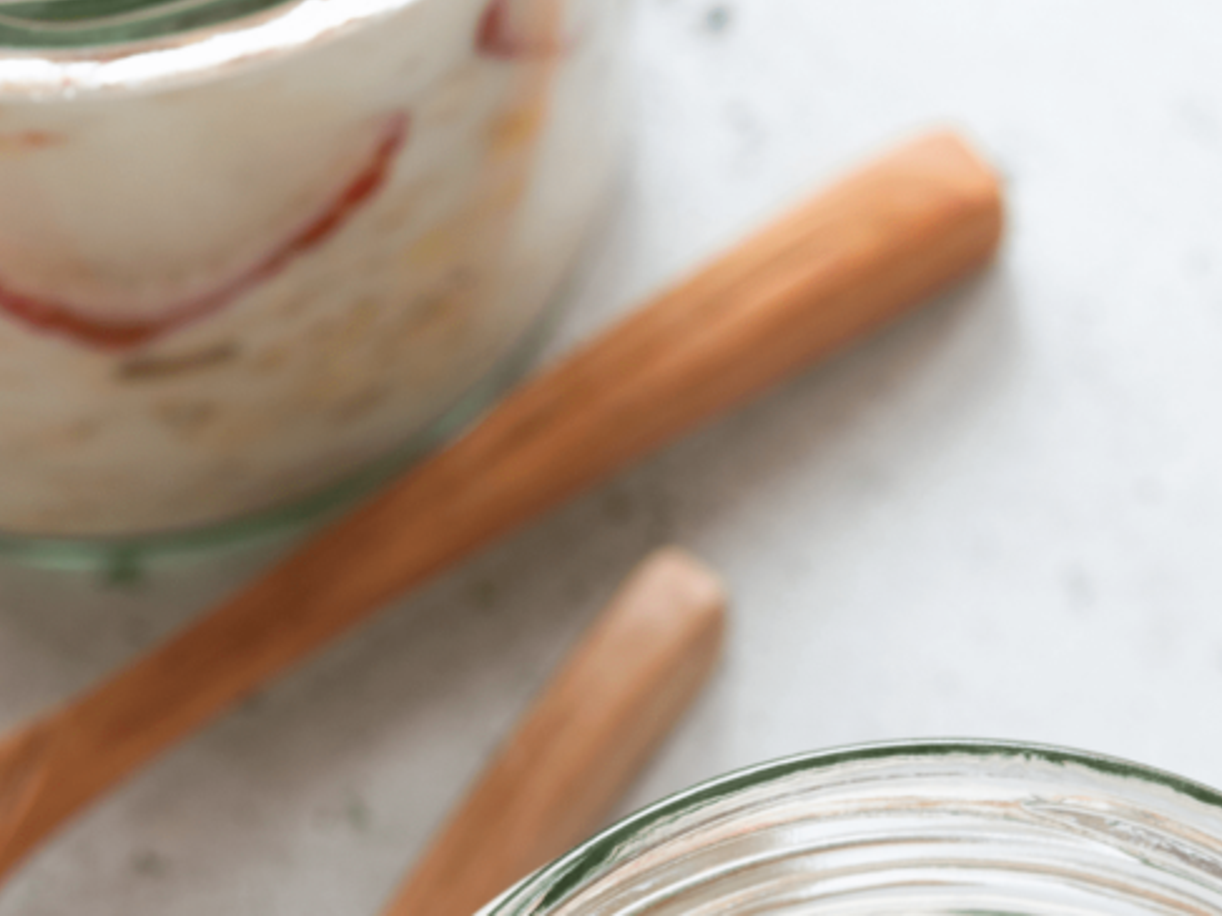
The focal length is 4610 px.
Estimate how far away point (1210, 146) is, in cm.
36.6
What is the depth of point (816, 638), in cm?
35.2
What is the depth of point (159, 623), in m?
0.35
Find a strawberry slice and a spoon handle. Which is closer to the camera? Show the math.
Strawberry slice: at (111, 324), depth: about 31.1 cm
Spoon handle: at (555, 442), depth: about 34.6 cm
Depths: 31.1 < 34.6
Answer: strawberry slice
